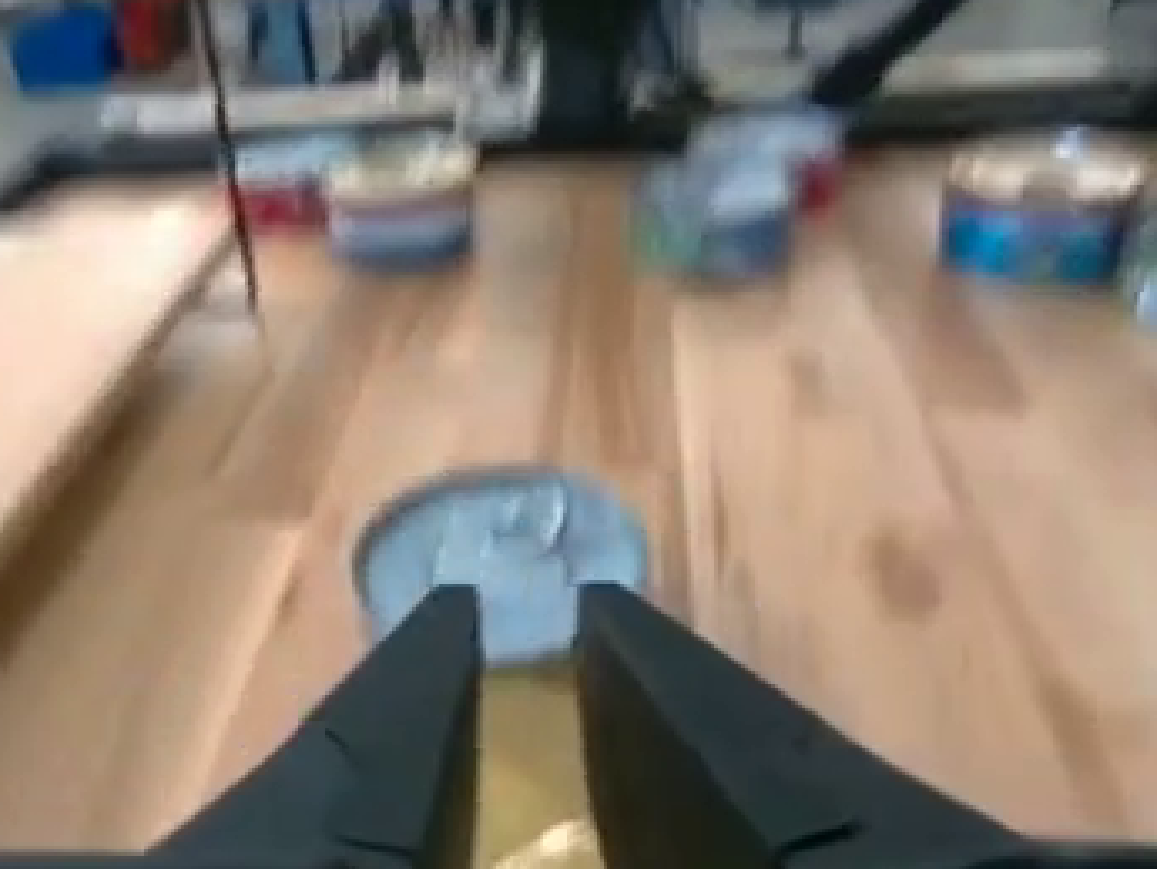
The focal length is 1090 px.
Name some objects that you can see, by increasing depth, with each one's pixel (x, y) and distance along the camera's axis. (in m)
1. blue tin can: [1021, 209], 0.477 m
2. blue plastic bin: [75, 45], 4.782 m

